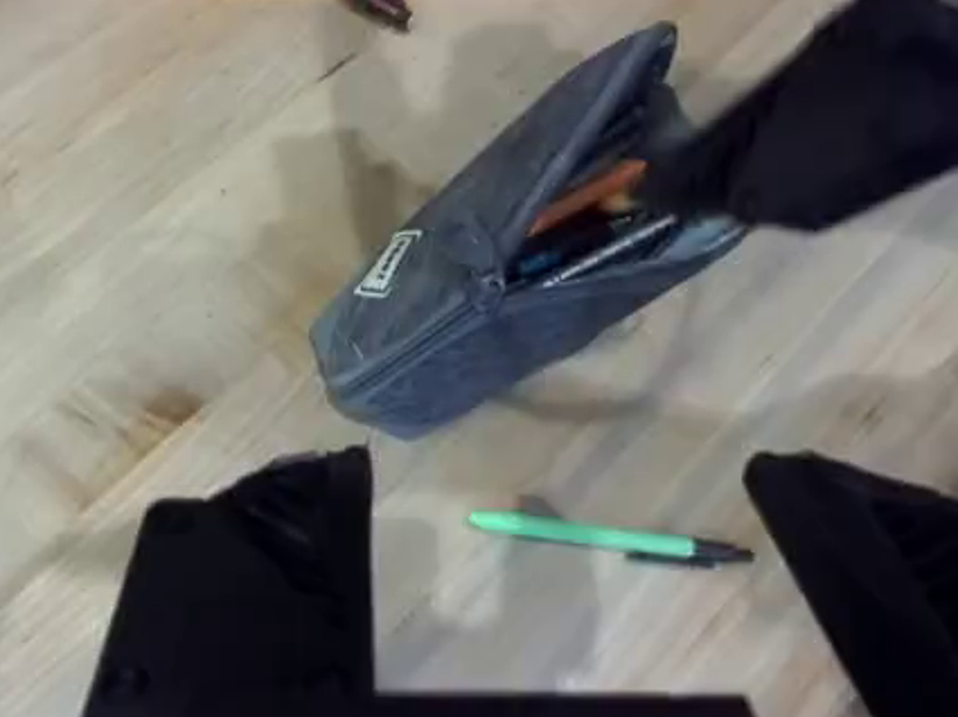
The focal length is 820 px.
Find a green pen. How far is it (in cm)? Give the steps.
Pixel: (654, 546)
Edges: (469, 519), (750, 561)
Size in pixels = √((750 − 469)² + (561 − 519)²) = 284 px
Physical size ≈ 14.5 cm
Distance from the camera = focal length × physical size ÷ size in pixels = 820 × 14.5 ÷ 284 = 41.9 cm
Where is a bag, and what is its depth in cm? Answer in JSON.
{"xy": [438, 330], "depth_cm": 32.8}
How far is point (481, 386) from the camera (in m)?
0.38
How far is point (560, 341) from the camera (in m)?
0.37
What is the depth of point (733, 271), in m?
0.45
